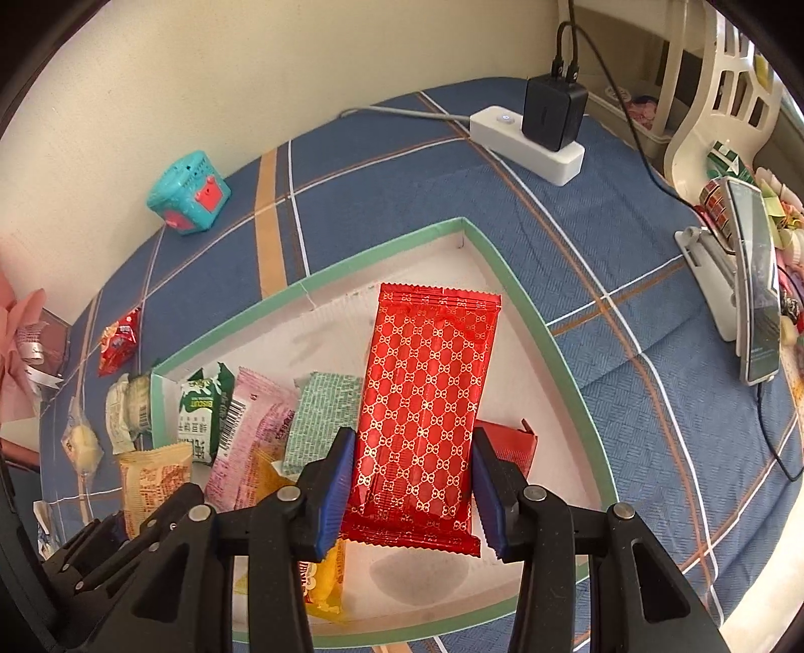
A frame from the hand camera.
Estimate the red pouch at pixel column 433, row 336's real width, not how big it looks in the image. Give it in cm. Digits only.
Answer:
4.2
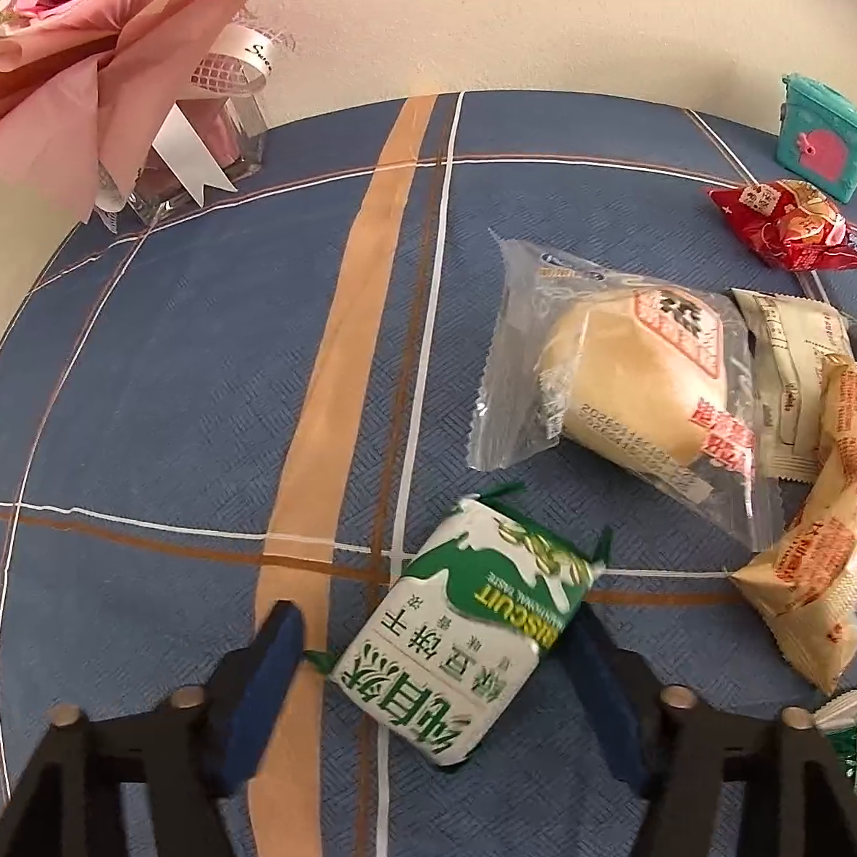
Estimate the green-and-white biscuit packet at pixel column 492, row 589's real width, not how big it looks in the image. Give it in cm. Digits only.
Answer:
4.0
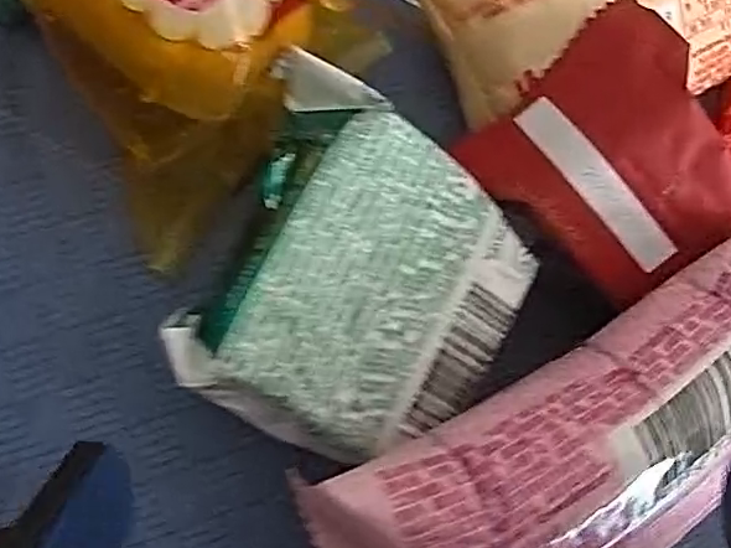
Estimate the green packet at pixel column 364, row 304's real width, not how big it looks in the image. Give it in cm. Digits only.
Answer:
5.3
